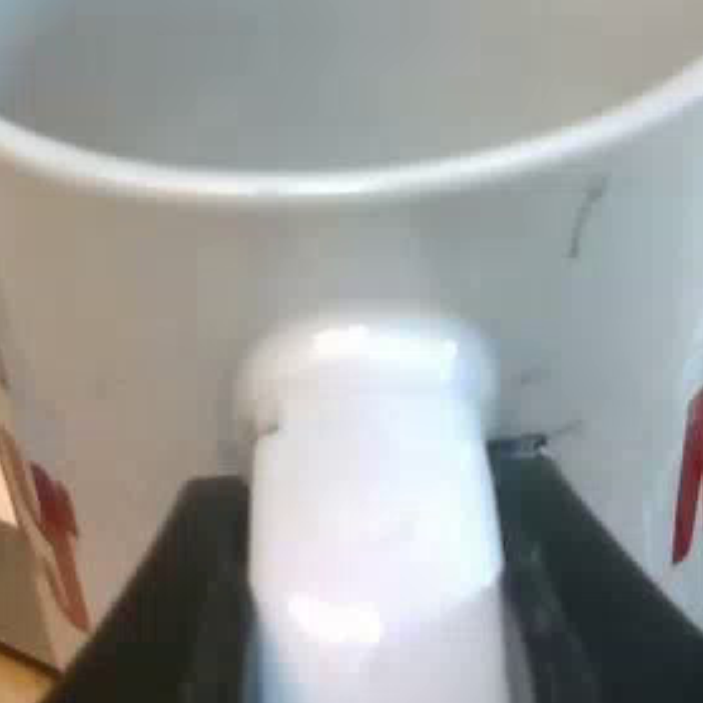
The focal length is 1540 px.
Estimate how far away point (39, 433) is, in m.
0.13
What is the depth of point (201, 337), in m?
0.11
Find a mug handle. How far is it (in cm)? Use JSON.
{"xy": [378, 552], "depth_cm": 9.5}
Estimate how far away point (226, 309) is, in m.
0.11
